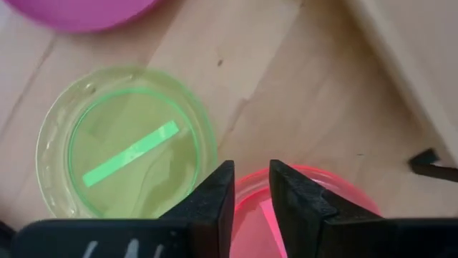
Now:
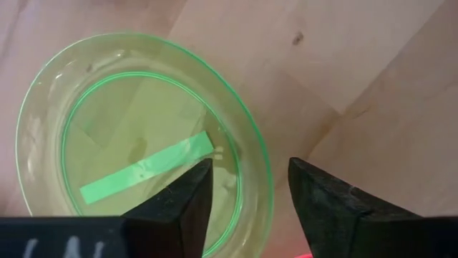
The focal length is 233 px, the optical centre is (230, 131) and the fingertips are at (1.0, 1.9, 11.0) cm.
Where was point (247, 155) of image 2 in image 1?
[199, 130]
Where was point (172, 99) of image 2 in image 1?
[151, 103]
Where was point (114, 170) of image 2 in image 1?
[110, 156]
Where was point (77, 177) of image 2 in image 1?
[80, 167]
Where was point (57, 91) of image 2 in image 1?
[70, 108]
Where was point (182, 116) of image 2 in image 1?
[158, 113]
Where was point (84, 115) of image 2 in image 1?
[88, 122]
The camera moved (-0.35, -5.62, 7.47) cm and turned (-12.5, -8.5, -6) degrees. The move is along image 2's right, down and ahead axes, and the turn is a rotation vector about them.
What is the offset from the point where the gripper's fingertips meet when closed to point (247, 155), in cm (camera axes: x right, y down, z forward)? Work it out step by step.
In image 1: (199, 130)
Lens distortion: small
Without the rotation = (199, 130) rotated by (12.5, 8.5, 6) degrees = (236, 77)
Disparity in y = 77 - 155 = -78 px
Pixels from centre = 77 - 131 = -54 px
Depth = (focal length * move down - pixels from centre * move ahead) / disparity = (233 * (-5.62) - (-54) * 7.47) / (-78) = (-1309.46 - (-403.38)) / (-78) = -906.08 / (-78) = 11.6 cm
Right of the camera = (x - centre x) * depth / focal length = (247 - 230) * 11.6 / 233 = 0.8 cm
Down from the camera = (y - centre y) * depth / focal length = (155 - 131) * 11.6 / 233 = 1.2 cm
Offset = (right, down, depth) - fingertips = (0.8, 1.2, 11.6) - (1.0, 1.9, 11.0) = (-0.2, -0.7, 0.6) cm
Between the fingers? maybe
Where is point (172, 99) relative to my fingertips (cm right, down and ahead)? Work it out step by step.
In image 1: (151, 103)
Lens distortion: small
Without the rotation = (151, 103) rotated by (12.5, 8.5, 6) degrees = (191, 45)
Disparity in y = 45 - 99 = -54 px
Pixels from centre = 45 - 131 = -86 px
Depth = (focal length * move down - pixels from centre * move ahead) / disparity = (233 * (-5.62) - (-86) * 7.47) / (-54) = (-1309.46 - (-642.42)) / (-54) = -667.04 / (-54) = 12.4 cm
Right of the camera = (x - centre x) * depth / focal length = (172 - 230) * 12.4 / 233 = -3.1 cm
Down from the camera = (y - centre y) * depth / focal length = (99 - 131) * 12.4 / 233 = -1.7 cm
Offset = (right, down, depth) - fingertips = (-3.1, -1.7, 12.4) - (1.0, 1.9, 11.0) = (-4.1, -3.6, 1.4) cm
Between the fingers? no
